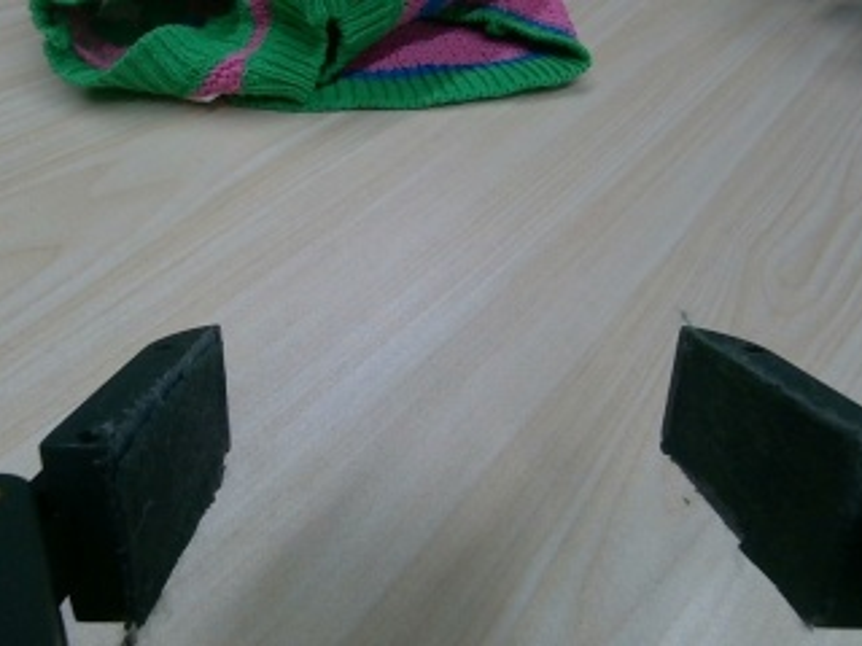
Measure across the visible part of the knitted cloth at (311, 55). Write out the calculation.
Real size ~ 20.5 cm
Edge pixels: (47, 55), (588, 55)
Size in the image = 588 - 47 = 541 px
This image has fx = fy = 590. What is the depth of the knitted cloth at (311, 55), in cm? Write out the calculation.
Depth = focal length * real size / size in the image = 590 * 20.5 / 541 = 22.4 cm
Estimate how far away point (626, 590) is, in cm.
12.8
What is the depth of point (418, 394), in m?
0.152
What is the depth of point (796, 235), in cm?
20.2
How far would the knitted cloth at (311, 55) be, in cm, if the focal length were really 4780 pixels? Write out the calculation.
Depth = focal length * real size / size in the image = 4780 * 20.5 / 541 = 181.1 cm
